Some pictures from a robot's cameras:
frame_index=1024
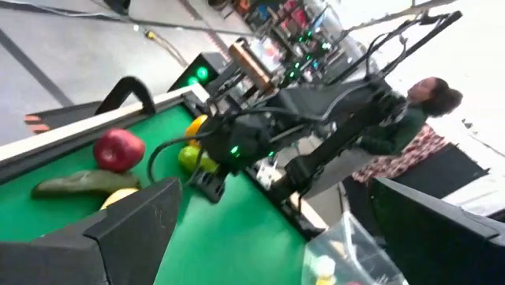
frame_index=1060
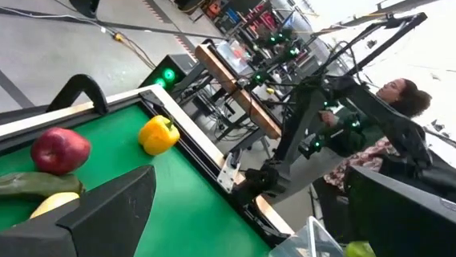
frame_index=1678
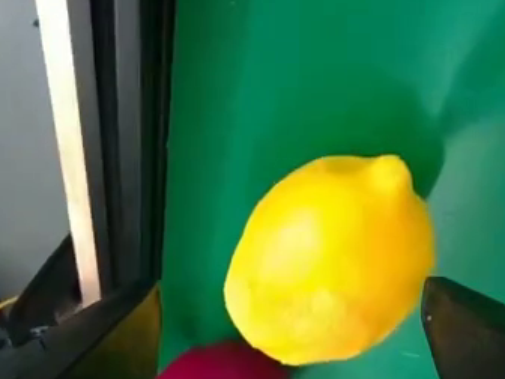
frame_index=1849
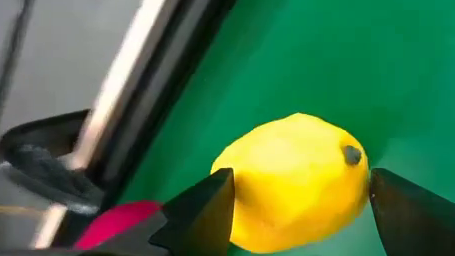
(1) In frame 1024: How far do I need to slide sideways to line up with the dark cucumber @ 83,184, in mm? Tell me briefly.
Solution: 234 mm left, approximately.
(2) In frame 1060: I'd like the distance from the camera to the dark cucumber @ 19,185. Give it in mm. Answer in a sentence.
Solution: I'd say 309 mm.
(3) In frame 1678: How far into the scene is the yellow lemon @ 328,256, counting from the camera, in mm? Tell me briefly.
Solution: About 112 mm.
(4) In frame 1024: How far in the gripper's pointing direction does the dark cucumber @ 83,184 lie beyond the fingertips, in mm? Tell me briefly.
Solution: 196 mm in the pointing direction.
